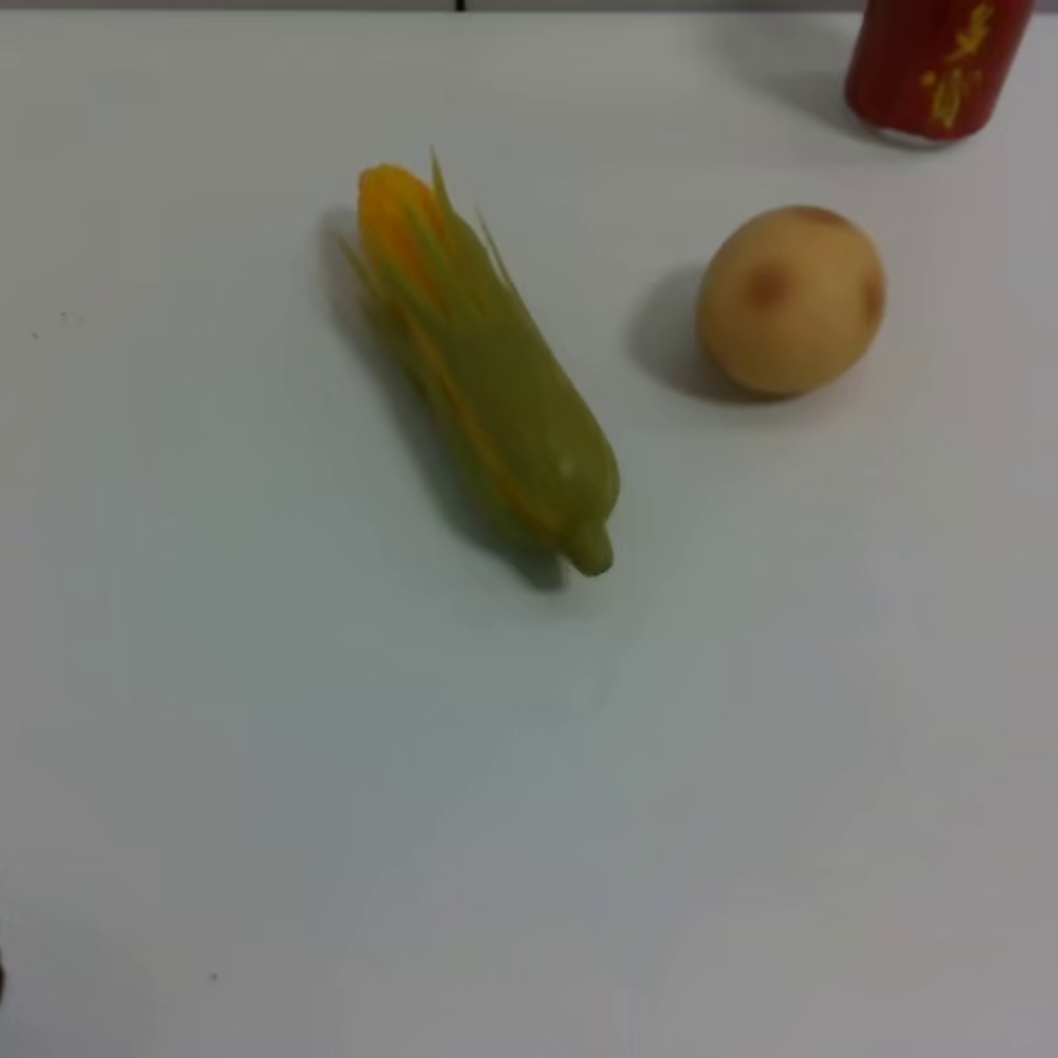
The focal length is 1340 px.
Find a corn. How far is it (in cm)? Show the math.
Position in the image: (488, 375)
Edge pixels: (426, 405), (542, 338)
Span in the image = sqrt((542 - 426)^2 + (405 - 338)^2) = 134 px
Physical span: about 4.7 cm
Depth = focal length * physical span / span in the image = 1340 * 4.7 / 134 = 47.0 cm
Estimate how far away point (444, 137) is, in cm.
58.6
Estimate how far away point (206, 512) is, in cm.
45.2
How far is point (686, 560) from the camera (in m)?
0.44
